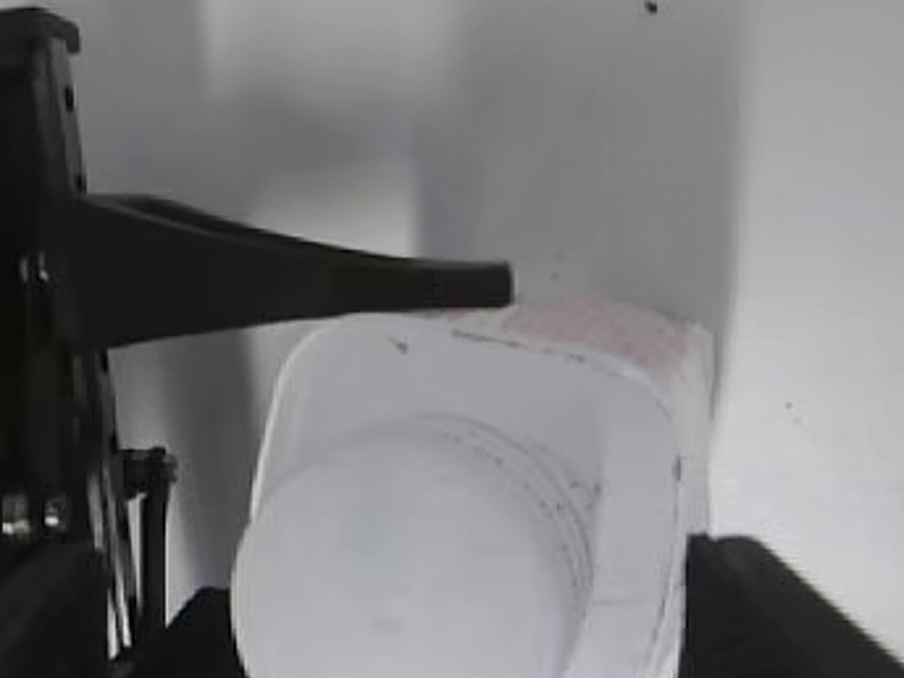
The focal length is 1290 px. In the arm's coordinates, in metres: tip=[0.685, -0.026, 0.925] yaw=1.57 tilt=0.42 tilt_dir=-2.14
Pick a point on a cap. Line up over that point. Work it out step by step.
Cap: pixel (408, 610)
Going straight down, the gripper lands at: (457, 569)
Offset right in the image ≈ -0.006 m
Offset up in the image ≈ -0.005 m
Image right, in the arm's axes = (cos(yaw), sin(yaw)) = (cos(1.57), sin(1.57)) = (0.001, 1.000)
Image up, in the arm's axes = (-sin(yaw), cos(yaw)) = (-1.000, 0.001)
Move = offset right × image right + offset up × image up = -0.006 × (0.001, 1.000) + (-0.005) × (-1.000, 0.001) = (0.005, -0.006) m
Goal = tip + move = (0.685, -0.026) + (0.005, -0.006) = (0.690, -0.032) m
Distance to move = √(0.005² + (-0.006)²) = 0.008 m
Already lined up (within 0.02 m)? 0.008 < 0.02, so yes
